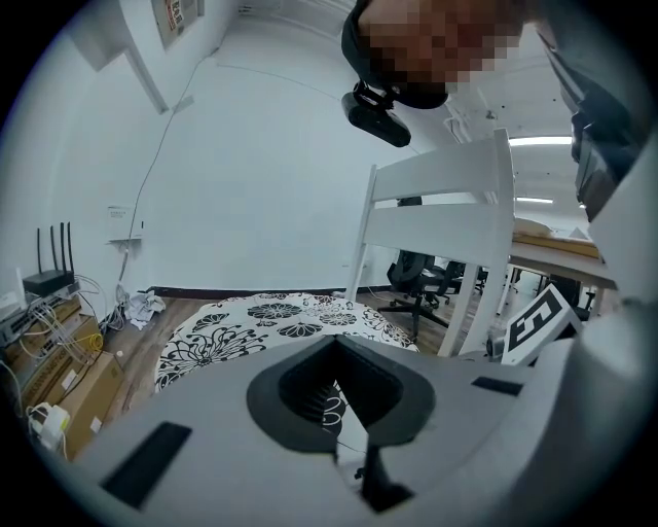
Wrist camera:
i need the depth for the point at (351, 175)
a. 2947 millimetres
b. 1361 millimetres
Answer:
b
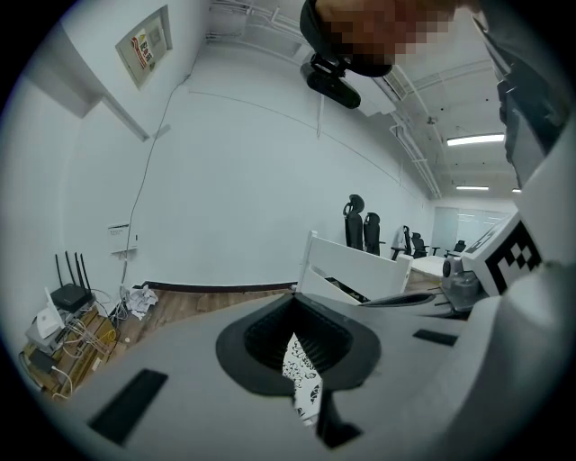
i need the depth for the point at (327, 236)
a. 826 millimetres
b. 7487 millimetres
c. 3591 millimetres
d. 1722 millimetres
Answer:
d
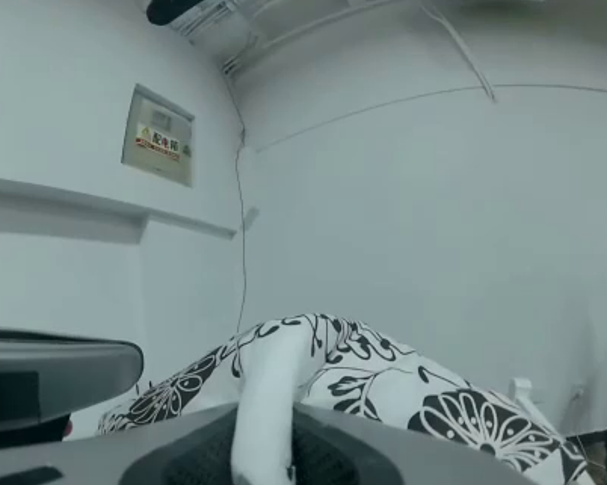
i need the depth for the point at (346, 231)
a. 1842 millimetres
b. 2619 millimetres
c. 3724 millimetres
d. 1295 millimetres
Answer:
d
